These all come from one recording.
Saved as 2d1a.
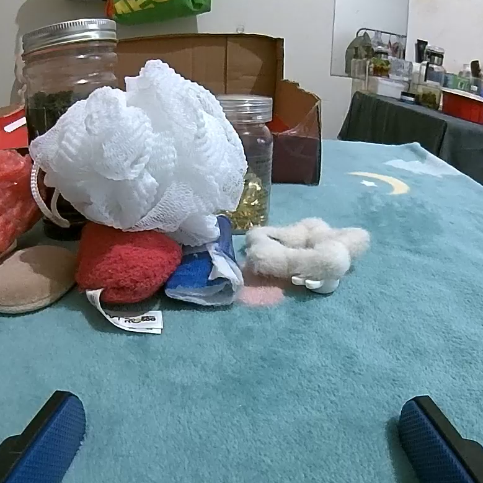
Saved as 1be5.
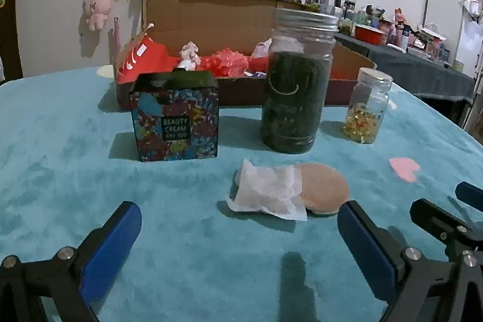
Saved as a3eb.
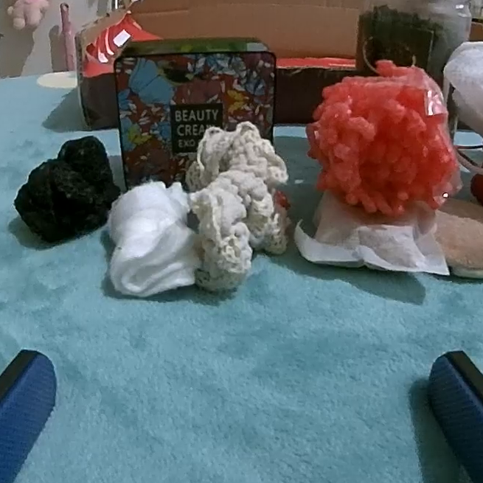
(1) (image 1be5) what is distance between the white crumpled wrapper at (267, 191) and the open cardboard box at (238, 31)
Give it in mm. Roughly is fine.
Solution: 418 mm
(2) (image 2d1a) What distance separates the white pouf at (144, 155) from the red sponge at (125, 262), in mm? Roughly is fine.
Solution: 41 mm
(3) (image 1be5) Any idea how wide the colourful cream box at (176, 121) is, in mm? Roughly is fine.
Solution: 67 mm
